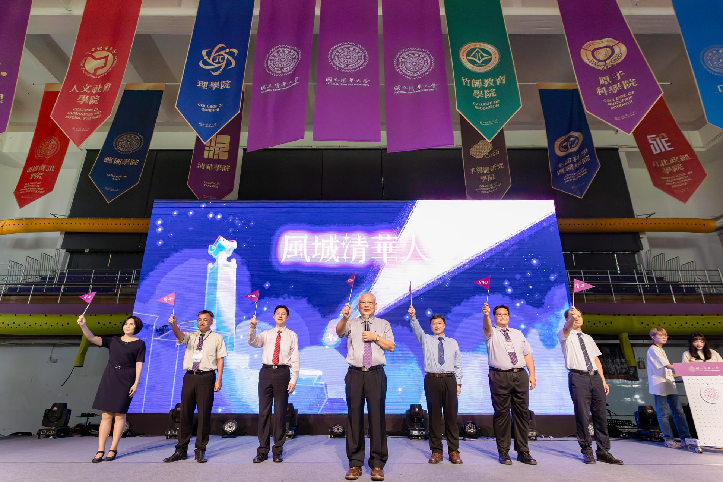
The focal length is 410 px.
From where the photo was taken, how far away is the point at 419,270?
690 centimetres

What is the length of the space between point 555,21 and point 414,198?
507cm

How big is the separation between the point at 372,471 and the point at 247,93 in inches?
380

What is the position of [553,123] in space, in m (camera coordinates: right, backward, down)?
(3.76, -8.04, -2.31)

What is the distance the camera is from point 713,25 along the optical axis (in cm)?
497

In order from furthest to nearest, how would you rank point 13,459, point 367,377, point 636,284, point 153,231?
1. point 636,284
2. point 153,231
3. point 13,459
4. point 367,377

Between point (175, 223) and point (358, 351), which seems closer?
point (358, 351)

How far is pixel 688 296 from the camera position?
29.9 feet

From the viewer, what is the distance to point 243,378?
6313mm

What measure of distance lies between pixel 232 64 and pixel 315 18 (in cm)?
381

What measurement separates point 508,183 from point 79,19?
8653mm

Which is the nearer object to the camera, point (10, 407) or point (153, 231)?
point (153, 231)

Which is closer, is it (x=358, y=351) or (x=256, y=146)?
(x=358, y=351)

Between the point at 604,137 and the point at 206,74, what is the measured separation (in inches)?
461

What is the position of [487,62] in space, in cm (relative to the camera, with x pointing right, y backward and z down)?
(153, -496, -217)

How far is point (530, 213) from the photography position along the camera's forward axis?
727 centimetres

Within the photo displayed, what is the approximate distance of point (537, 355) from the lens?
6391mm

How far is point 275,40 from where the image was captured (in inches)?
198

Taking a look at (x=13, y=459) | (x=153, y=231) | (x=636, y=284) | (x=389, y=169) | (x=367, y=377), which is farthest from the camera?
(x=389, y=169)

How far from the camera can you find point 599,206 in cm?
1130

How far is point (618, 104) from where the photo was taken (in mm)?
4458

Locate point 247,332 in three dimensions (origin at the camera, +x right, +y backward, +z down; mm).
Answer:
(-1832, -6545, 1471)

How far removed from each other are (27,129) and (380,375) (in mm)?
13957
